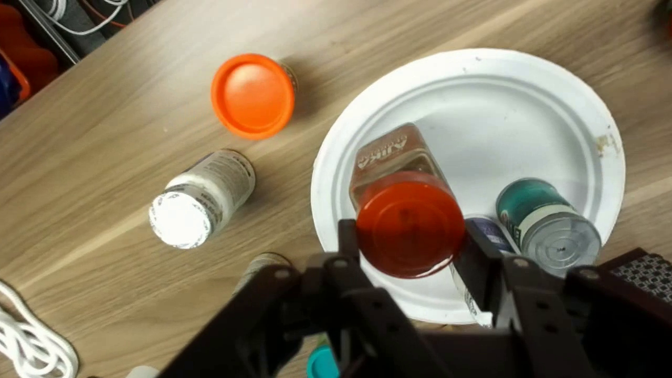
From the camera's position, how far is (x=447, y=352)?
0.290 feet

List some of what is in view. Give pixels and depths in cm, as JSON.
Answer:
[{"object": "red cap", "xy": [412, 218], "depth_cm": 15.0}]

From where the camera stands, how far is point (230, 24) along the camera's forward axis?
27.0 cm

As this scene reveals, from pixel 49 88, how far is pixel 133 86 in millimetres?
71

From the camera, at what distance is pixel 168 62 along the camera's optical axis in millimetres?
285

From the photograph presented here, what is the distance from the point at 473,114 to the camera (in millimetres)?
271

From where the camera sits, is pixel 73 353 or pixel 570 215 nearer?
pixel 570 215

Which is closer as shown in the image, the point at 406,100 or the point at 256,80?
the point at 256,80

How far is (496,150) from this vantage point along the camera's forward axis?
0.918ft

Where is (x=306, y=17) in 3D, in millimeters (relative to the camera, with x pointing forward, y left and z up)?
(262, 21, 118)

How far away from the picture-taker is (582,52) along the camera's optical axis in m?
0.252

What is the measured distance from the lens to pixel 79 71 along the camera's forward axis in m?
0.295

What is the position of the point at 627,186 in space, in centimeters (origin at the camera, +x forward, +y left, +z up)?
(28.2, -21.1, 0.3)

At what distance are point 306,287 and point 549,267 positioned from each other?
188mm

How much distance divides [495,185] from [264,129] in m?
0.176

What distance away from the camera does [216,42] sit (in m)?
0.275

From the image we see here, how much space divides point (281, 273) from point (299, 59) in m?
0.197

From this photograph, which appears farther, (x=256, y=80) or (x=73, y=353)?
(x=73, y=353)
